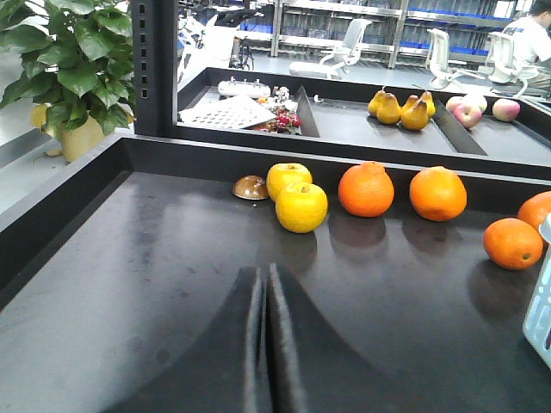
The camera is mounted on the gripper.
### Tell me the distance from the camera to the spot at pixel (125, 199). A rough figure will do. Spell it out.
Seventy-three centimetres.

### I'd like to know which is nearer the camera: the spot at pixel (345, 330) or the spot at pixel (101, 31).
The spot at pixel (345, 330).

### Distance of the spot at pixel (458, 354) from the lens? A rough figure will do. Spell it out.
Forty-nine centimetres.

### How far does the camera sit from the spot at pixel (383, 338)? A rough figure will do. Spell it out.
Fifty centimetres.

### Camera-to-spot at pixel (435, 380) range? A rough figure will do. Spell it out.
Forty-five centimetres.

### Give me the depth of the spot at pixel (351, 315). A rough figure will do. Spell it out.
Fifty-three centimetres.

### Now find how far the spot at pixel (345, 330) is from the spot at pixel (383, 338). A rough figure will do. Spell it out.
Four centimetres.

